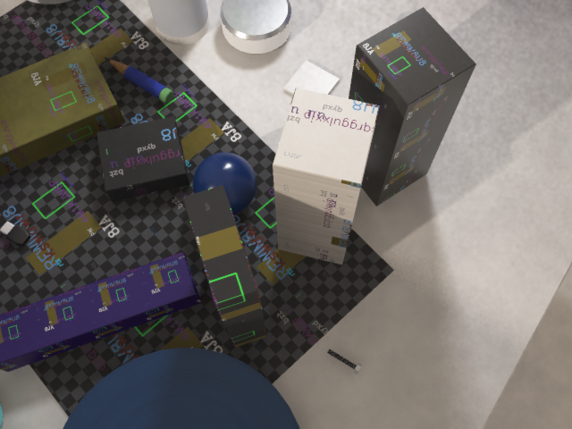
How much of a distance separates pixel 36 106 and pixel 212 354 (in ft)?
1.093

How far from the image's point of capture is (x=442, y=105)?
1.792ft

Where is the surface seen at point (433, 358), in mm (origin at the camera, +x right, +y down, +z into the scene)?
(148, 144, 628)

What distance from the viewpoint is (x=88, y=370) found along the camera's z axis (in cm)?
62.7

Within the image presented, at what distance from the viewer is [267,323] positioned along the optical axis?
2.108 feet

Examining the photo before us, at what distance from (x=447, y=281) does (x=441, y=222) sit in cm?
6.6

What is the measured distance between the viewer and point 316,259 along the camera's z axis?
26.28 inches

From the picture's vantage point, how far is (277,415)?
59.6 centimetres

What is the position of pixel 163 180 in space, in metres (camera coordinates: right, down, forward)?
(-0.131, -0.037, 0.676)

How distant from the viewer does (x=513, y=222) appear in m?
0.682

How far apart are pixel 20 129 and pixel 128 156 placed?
0.394 feet

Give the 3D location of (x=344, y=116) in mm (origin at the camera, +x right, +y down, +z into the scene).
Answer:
(47, -78, 501)

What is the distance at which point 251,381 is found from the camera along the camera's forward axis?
60.8cm

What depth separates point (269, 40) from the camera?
744 millimetres

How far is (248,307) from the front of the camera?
1.668ft
